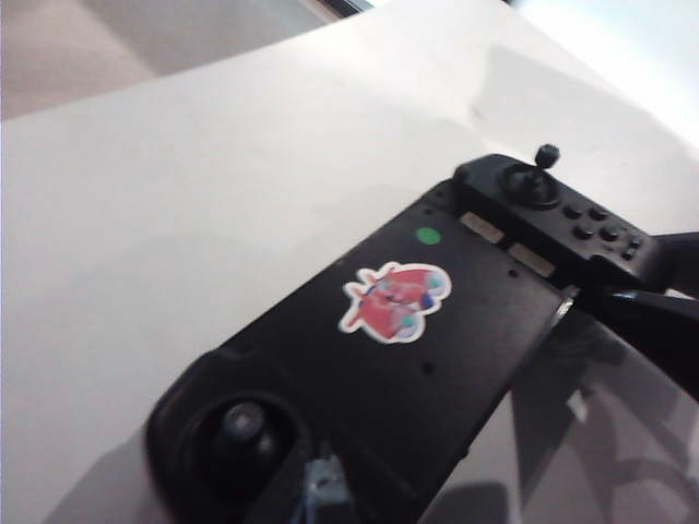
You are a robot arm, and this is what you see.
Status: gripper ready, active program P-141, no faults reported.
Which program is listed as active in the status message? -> P-141
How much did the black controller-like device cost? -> Can't tell from the photo.
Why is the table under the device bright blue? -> It isn't blue; it's white.
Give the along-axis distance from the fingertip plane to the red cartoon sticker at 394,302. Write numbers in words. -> nine centimetres
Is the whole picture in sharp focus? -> No, the image is rather soft, and the nearest end of the device looks blurry.
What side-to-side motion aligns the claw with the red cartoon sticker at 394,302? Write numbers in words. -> two centimetres to the right
